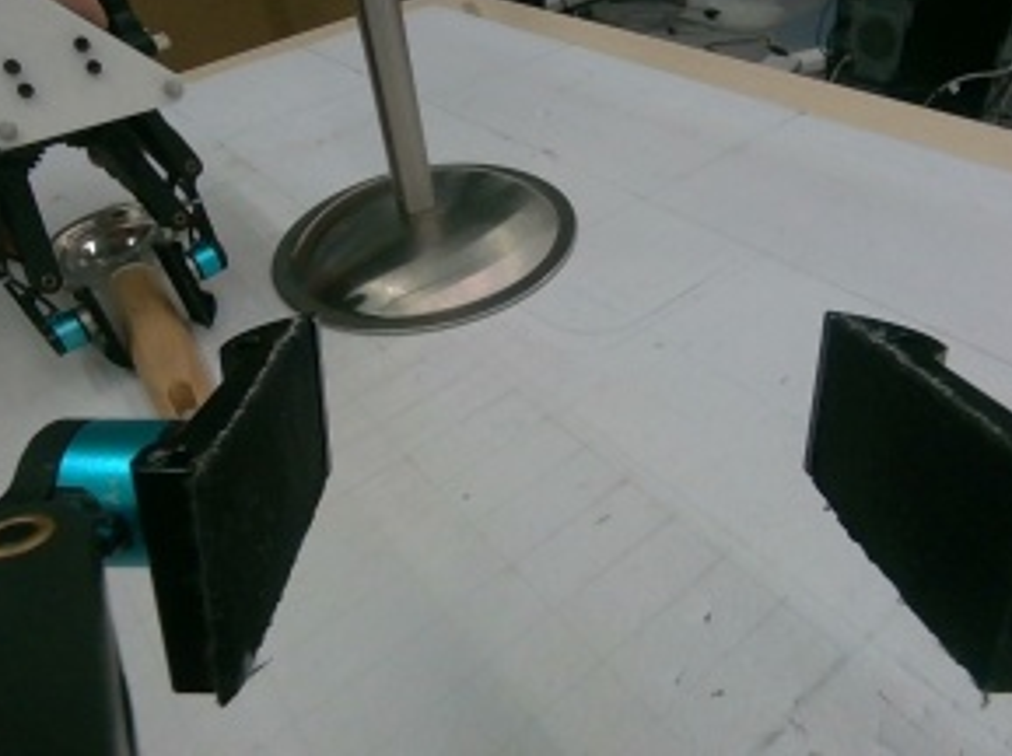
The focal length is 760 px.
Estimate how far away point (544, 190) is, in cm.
39.0
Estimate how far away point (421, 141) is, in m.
0.339
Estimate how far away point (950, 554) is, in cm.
7.7
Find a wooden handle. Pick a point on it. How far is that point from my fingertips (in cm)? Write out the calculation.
Where the fingertips would meet: pixel (549, 379), depth ≈ 11.2 cm
Wooden handle: pixel (173, 372), depth ≈ 29.0 cm
Forward = object depth − fingertip depth = 29.0 − 11.2 = 17.8 cm
Right of the fingertips ≈ -12.9 cm
Down from the fingertips ≈ 0.8 cm
Straight-line distance = √(forward² + right² + down²) = √(17.8² + (-12.9)² + 0.8²) = 22.0 cm
